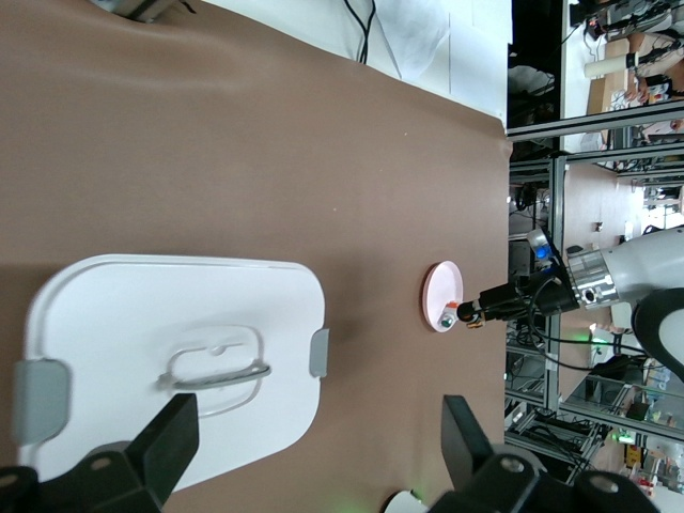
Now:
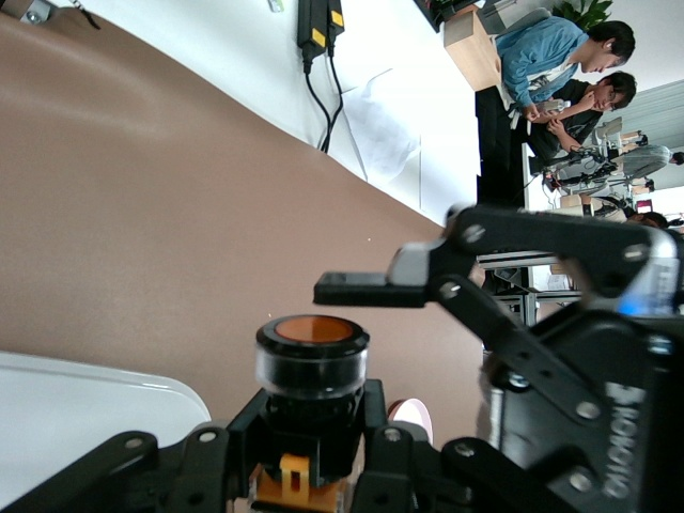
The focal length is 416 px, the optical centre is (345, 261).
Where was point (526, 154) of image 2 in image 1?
[567, 3]
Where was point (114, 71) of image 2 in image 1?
[207, 41]
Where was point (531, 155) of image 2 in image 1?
[573, 3]
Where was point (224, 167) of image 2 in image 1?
[290, 98]
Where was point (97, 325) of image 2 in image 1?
[232, 231]
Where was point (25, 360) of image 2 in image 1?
[231, 260]
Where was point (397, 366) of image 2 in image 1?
[432, 236]
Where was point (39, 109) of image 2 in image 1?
[171, 88]
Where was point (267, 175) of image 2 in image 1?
[321, 97]
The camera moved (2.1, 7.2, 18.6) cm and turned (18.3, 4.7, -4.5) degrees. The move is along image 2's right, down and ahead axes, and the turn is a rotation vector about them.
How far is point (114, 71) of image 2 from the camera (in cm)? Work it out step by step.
In image 1: (207, 41)
Lens distortion: small
With the camera's turn undone = (207, 41) rotated by (-18.3, -4.7, 4.5) degrees = (197, 177)
Shift in y = 177 − 71 = 106 px
Pixels from centre = 177 − 261 = -84 px
Depth = (focal length × move down − pixels from centre × move ahead) / shift = (416 × 7.2 − (-84) × 18.6) / 106 = (2995.2 − (-1562.4)) / 106 = 4557.6 / 106 = 43.0 cm
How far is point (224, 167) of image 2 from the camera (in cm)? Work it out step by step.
In image 1: (290, 98)
Lens distortion: small
With the camera's turn undone = (290, 98) rotated by (-18.3, -4.7, 4.5) degrees = (267, 233)
Shift in y = 233 − 167 = 66 px
Pixels from centre = 233 − 261 = -28 px
Depth = (focal length × move down − pixels from centre × move ahead) / shift = (416 × 7.2 − (-28) × 18.6) / 66 = (2995.2 − (-520.8)) / 66 = 3516 / 66 = 53.3 cm
